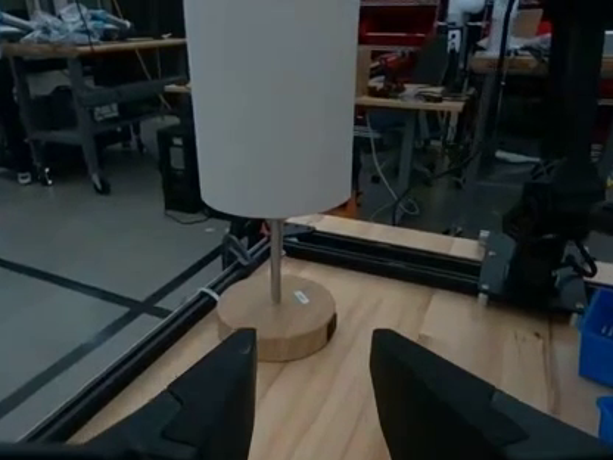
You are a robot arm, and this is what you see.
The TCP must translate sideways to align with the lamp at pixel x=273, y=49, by 1.2 centimeters left.
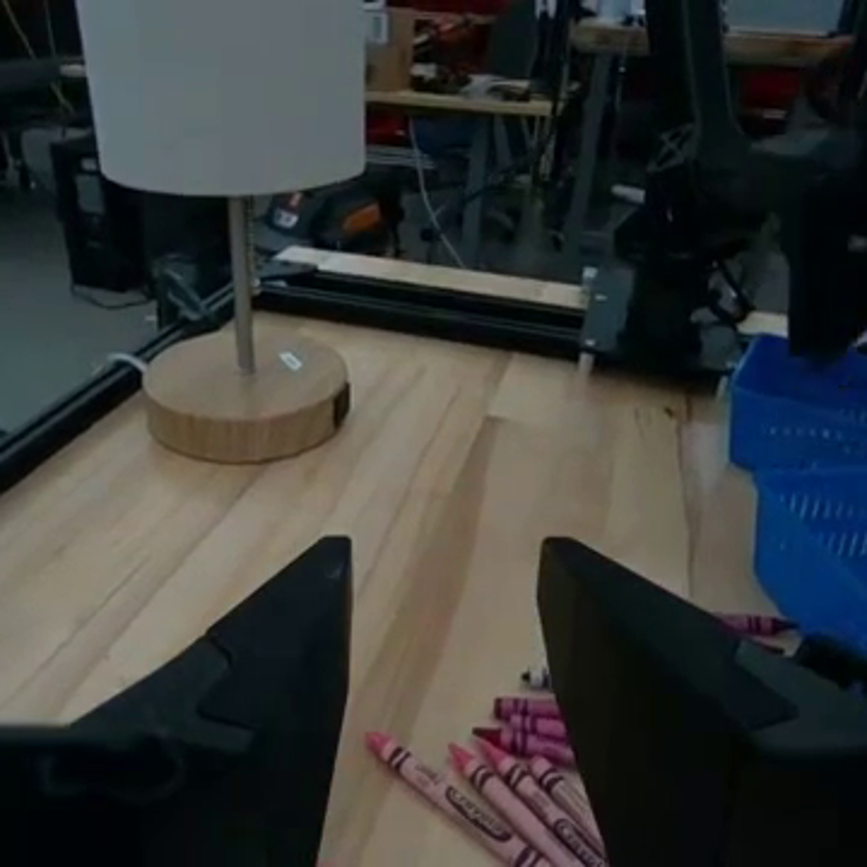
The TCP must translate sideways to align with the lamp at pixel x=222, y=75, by 9.0 centimeters left.
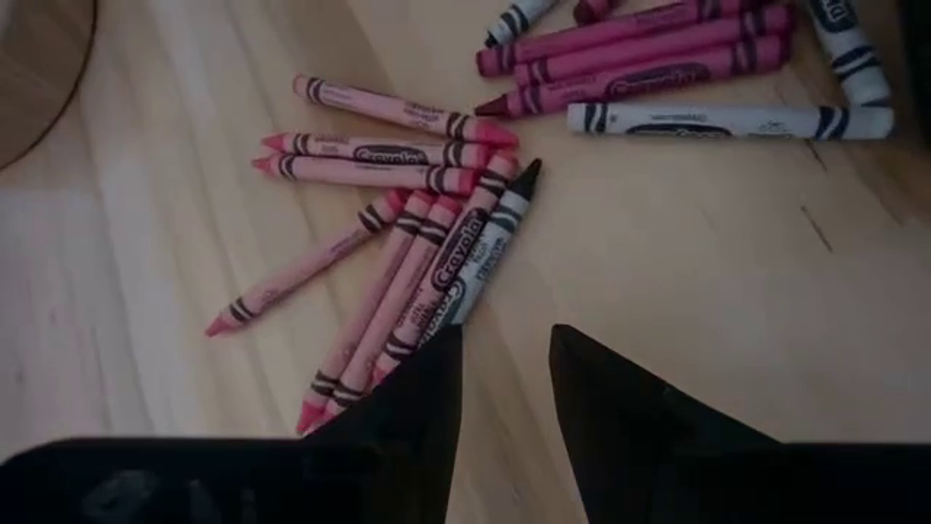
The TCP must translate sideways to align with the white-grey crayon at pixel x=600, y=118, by 2.9 centimeters right.
